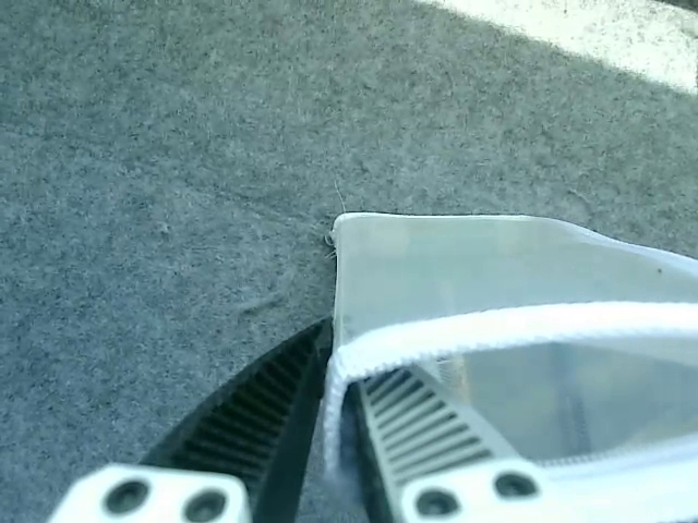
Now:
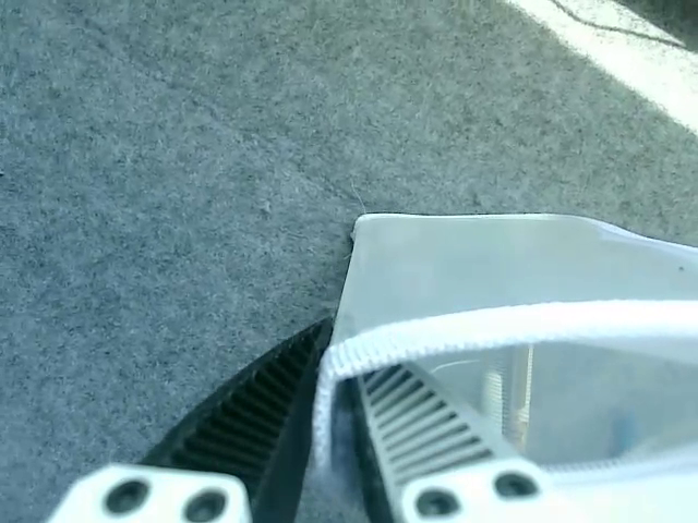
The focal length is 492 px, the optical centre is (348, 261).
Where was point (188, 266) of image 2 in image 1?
[105, 305]
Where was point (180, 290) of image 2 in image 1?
[104, 330]
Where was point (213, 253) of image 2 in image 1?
[125, 287]
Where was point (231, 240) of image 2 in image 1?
[139, 269]
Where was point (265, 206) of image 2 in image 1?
[163, 228]
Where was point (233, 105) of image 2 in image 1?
[109, 139]
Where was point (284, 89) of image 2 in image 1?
[153, 111]
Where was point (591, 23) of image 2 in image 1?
out of view
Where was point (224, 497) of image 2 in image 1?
on the gripper
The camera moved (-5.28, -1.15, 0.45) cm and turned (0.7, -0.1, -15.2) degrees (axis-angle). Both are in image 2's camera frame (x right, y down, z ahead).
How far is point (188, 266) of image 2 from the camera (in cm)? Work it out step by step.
Match in image 1: (105, 305)
Lens distortion: small
With the camera's turn undone = (105, 305) rotated by (-0.7, 0.1, 15.2) degrees = (102, 246)
Parallax in x = 102 - 188 = -86 px
Pixels from centre = 102 - 348 = -246 px
Depth = (focal length × move right - pixels from centre × move ahead) / parallax = (492 × (-5.28) - (-246) × 0.45) / (-86) = (-2597.76 - (-110.7)) / (-86) = -2487.06 / (-86) = 28.9 cm
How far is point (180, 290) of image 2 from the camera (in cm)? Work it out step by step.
Match in image 1: (104, 330)
Lens distortion: small
With the camera's turn undone = (104, 330) rotated by (-0.7, 0.1, 15.2) degrees = (94, 270)
Parallax in x = 94 - 180 = -86 px
Pixels from centre = 94 - 348 = -254 px
Depth = (focal length × move right - pixels from centre × move ahead) / parallax = (492 × (-5.28) - (-254) × 0.45) / (-86) = (-2597.76 - (-114.3)) / (-86) = -2483.46 / (-86) = 28.9 cm
